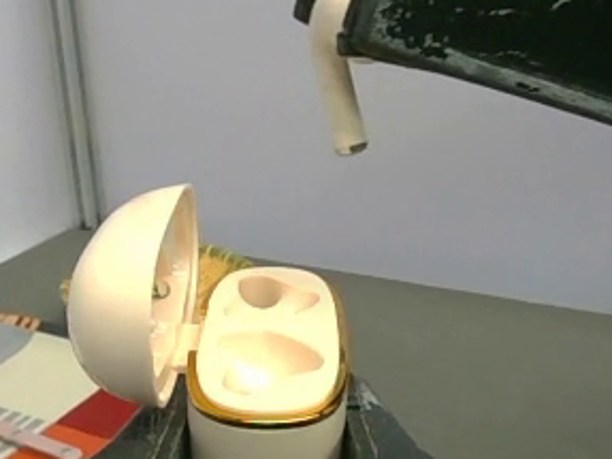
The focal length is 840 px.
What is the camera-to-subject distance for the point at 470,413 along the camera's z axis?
592 mm

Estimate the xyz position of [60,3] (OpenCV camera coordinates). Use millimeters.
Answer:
(-276, -253, 940)

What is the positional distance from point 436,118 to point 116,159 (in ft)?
1.31

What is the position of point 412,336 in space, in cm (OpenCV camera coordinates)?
(8.9, 9.1, 70.6)

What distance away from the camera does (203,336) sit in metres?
0.12

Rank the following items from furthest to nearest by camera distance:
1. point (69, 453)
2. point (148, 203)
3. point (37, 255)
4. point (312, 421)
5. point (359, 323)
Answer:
point (37, 255) → point (359, 323) → point (69, 453) → point (148, 203) → point (312, 421)

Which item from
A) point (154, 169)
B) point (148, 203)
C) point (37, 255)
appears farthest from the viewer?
point (154, 169)

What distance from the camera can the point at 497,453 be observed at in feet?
1.79

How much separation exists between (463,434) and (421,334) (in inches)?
5.95

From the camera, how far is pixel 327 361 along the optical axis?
0.12m

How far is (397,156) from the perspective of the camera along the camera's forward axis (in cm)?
83.3

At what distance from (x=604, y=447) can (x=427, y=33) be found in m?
0.48

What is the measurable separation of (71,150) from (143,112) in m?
0.12

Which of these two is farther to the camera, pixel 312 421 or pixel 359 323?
pixel 359 323

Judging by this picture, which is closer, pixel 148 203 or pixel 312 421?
pixel 312 421

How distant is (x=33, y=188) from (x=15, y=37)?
169mm

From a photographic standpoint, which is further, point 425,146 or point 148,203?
point 425,146

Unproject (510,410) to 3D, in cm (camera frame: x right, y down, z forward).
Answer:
(14.6, 13.0, 59.4)

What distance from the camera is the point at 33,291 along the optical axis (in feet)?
2.68

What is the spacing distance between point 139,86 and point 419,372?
49.2cm

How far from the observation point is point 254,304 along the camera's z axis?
13.7cm

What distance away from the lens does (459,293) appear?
0.79m

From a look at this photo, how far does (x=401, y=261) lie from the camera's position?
0.86 meters
